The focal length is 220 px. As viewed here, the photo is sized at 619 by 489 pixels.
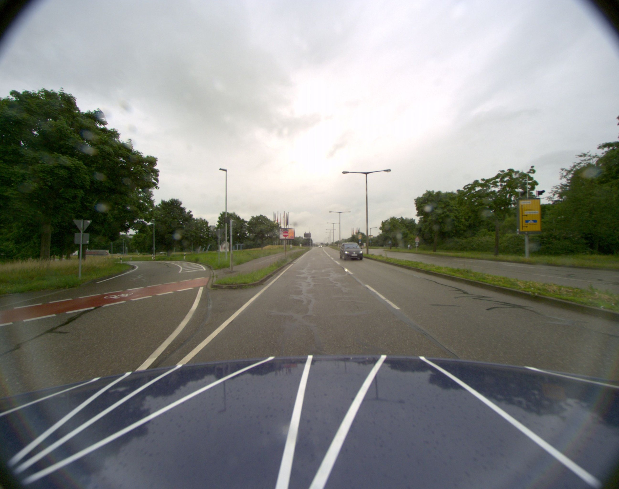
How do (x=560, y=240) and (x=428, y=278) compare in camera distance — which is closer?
(x=428, y=278)

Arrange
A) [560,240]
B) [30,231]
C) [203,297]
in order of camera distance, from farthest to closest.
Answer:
[560,240], [30,231], [203,297]

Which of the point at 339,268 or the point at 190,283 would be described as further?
the point at 339,268

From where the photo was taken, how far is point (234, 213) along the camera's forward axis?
2918 inches

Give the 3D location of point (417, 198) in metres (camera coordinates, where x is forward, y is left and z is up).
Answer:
(36.36, -17.93, 8.13)

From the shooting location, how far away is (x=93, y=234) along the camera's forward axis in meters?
21.0

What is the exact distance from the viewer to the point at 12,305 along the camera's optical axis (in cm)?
764

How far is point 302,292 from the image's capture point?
7698mm

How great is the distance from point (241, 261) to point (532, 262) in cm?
2439

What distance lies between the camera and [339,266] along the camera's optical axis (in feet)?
53.0

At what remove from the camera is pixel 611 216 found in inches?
839

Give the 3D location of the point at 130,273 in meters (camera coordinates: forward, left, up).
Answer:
(17.14, 14.20, -2.11)

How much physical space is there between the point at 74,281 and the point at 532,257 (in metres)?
32.9

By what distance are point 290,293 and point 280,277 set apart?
4.02 m

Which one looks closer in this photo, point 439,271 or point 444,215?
point 439,271

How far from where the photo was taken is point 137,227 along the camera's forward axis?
81.9 ft

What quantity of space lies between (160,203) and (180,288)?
191 feet

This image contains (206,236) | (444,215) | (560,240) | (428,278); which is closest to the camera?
(428,278)

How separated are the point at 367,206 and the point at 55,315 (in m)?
24.8

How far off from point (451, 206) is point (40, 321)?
39.7m

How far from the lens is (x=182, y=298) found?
24.3 ft

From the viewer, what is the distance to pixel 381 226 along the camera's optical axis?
60.5 m

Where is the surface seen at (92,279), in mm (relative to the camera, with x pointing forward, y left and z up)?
(12535, 12610, -1893)
